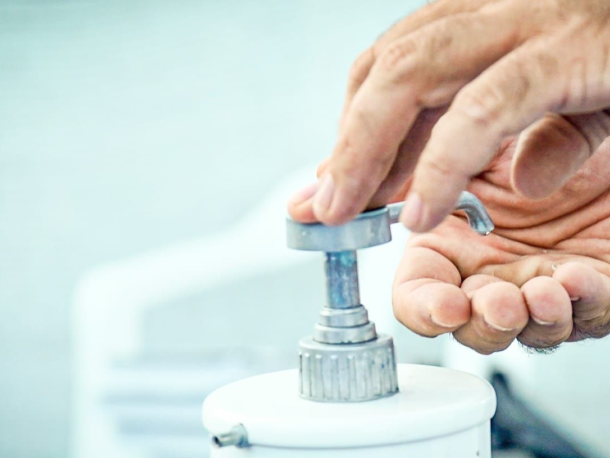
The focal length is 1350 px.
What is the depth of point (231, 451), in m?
0.42
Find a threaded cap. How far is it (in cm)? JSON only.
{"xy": [347, 370], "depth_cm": 43.1}
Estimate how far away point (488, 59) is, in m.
0.42
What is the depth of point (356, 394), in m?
0.43
